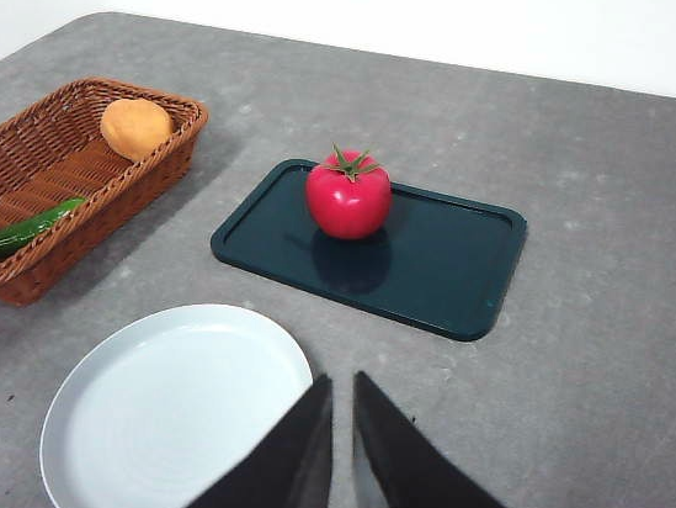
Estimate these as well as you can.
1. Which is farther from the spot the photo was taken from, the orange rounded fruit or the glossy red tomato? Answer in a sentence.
Of the orange rounded fruit and the glossy red tomato, the one sitting further away is the orange rounded fruit.
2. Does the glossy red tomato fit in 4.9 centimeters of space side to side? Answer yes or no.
No
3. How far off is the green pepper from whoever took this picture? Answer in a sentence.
The distance between the lens and the green pepper is 49.0 centimeters.
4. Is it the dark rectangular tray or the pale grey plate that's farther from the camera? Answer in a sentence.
Of the dark rectangular tray and the pale grey plate, the one farther from the camera is the dark rectangular tray.
